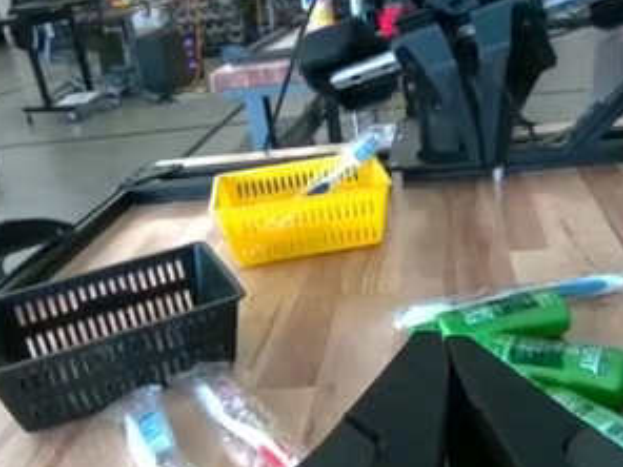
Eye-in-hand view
The width of the yellow tray near <302, 213> is 0.145 metres.
The depth at the yellow tray near <302, 213> is 0.571 metres.
